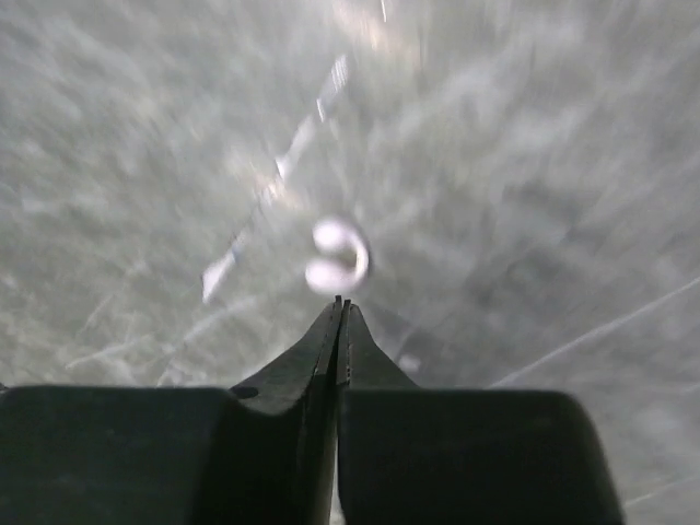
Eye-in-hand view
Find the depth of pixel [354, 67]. 5.9 inches
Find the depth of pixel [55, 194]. 7.0 inches
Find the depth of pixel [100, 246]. 7.2 inches
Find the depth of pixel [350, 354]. 3.8 inches
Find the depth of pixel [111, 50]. 6.3 inches
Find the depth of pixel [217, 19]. 6.0 inches
